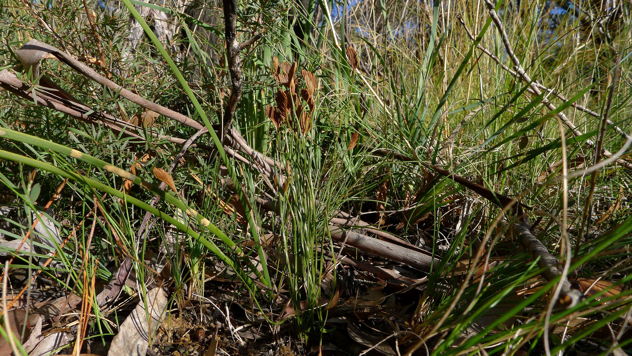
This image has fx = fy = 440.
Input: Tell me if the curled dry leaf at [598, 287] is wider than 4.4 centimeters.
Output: No.
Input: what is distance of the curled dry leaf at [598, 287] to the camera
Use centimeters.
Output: From the viewpoint of this photo, the curled dry leaf at [598, 287] is 49.8 centimeters away.
